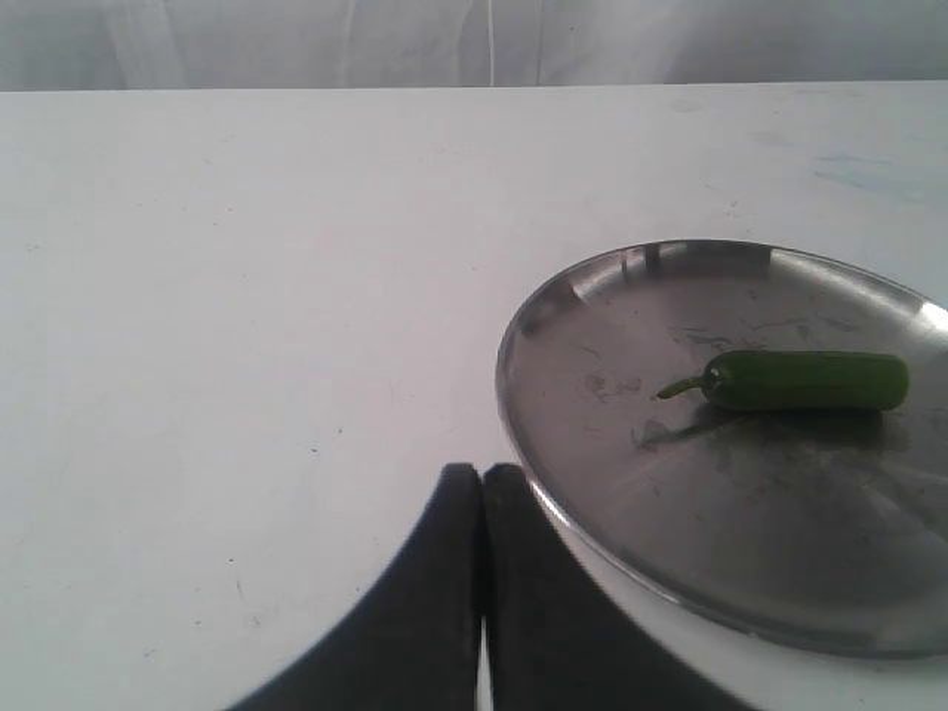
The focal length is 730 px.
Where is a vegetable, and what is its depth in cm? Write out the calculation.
Pixel: (800, 379)
Endpoints: (783, 351), (783, 411)
Size in the image = 411 - 351 = 60 px
Physical size ≈ 2.7 cm
Depth = focal length * physical size / size in the image = 730 * 2.7 / 60 = 32.9 cm
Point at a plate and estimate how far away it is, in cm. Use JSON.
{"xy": [593, 550], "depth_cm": 27.9}
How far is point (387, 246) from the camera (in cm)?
47.0
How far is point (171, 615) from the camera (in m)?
0.254
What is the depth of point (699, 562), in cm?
27.7
